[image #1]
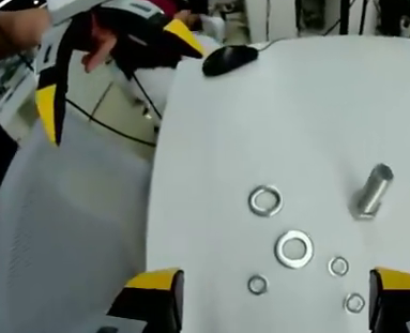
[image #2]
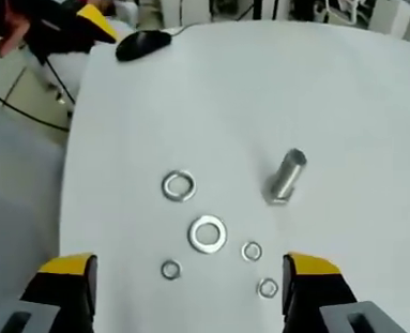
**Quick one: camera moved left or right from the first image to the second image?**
right

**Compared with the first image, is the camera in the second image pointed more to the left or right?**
right

